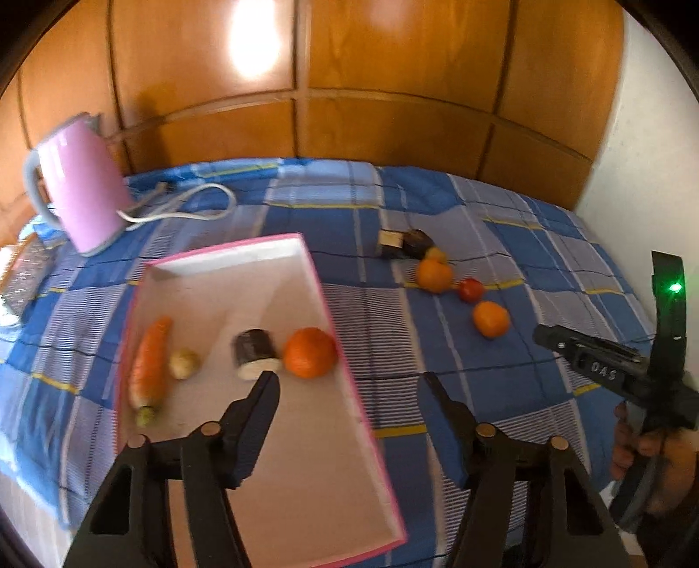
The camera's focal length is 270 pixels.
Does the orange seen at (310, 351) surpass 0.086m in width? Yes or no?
No

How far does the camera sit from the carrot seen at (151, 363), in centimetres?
It's 17.4cm away.

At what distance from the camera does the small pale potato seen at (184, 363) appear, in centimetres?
The camera is 18.2cm from the small pale potato seen at (184, 363).

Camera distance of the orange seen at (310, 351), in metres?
Around 0.190m.

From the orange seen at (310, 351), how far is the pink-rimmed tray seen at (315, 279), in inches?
~3.0in

